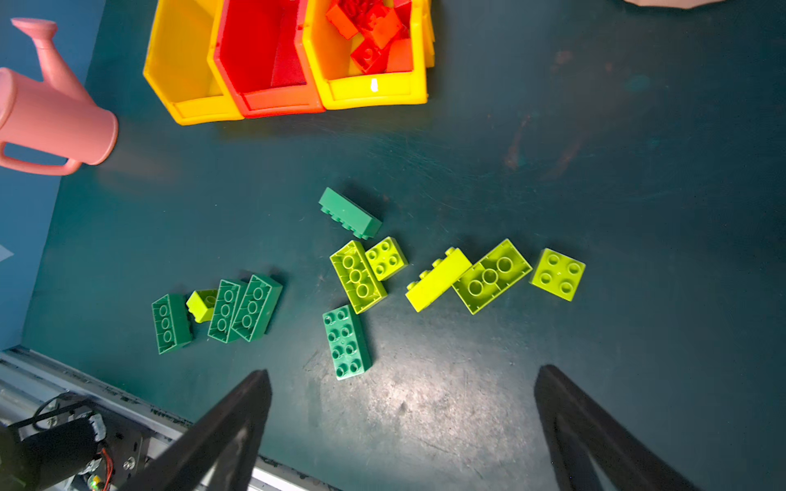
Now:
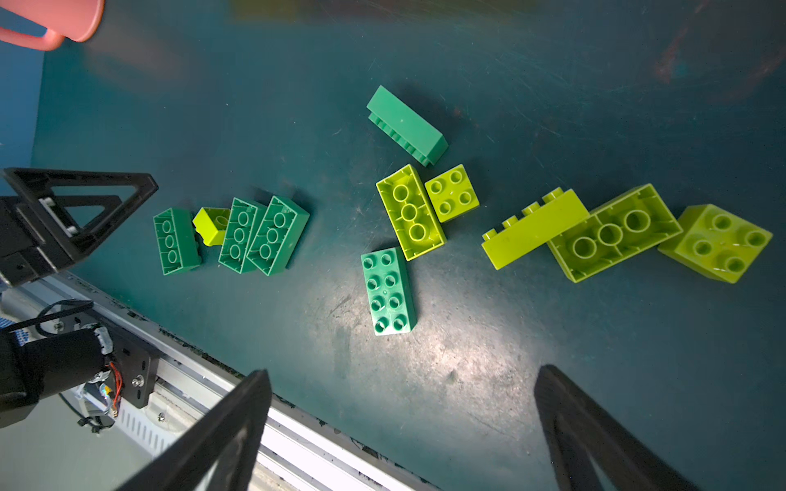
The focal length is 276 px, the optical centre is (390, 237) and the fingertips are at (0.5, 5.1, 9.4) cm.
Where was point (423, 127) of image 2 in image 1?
[358, 213]
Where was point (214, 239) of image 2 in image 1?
[204, 316]
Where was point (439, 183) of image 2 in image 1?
[374, 251]
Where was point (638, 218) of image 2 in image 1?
[505, 262]
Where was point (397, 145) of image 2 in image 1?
[342, 227]
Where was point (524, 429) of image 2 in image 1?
[462, 444]
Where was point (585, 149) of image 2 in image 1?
[471, 217]
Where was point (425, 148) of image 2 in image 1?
[361, 228]
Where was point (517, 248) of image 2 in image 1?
[430, 293]
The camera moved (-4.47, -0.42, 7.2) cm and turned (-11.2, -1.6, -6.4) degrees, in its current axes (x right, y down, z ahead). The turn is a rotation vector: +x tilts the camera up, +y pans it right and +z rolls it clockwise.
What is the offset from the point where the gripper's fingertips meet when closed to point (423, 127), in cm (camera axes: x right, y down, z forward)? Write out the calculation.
Same point in image 1: (358, 213)
Lens distortion: small
Without the rotation = (358, 213) rotated by (11.2, 1.6, 6.4) degrees = (371, 154)
Disparity in x = 371 − 423 = -52 px
Pixels from centre = 371 − 390 = -19 px
Depth = (focal length × move right − pixels from centre × move ahead) / disparity = (276 × (-4.47) − (-19) × 7.2) / (-52) = (-1233.72 − (-136.8)) / (-52) = -1096.92 / (-52) = 21.1 cm
Right of the camera ≈ 2.5 cm
Down from the camera ≈ -7.9 cm
From the fingertips = (right, down, depth) − fingertips = (2.5, -7.9, 21.1) − (0.5, 5.1, 9.4) = (2.0, -13.0, 11.7) cm
Would closing now pinch that exact spot? no
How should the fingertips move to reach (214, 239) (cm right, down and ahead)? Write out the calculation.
Same point in image 1: (204, 316)
Lens distortion: small
Without the rotation = (204, 316) rotated by (11.2, 1.6, 6.4) degrees = (216, 240)
Disparity in x = 216 − 214 = 2 px, too small to triangulate
Depth ≈ 27.0 cm
Right of the camera = (x − centre x) × depth / focal length = (214 − 390) × 27.0 / 276 = -17.2 cm
Down from the camera = (y − centre y) × depth / focal length = (239 − 237) × 27.0 / 276 = 0.2 cm
From the fingertips = (right, down, depth) − fingertips = (-17.2, 0.2, 27.0) − (0.5, 5.1, 9.4) = (-17.7, -4.9, 17.6) cm
Would closing now pinch that exact spot? no
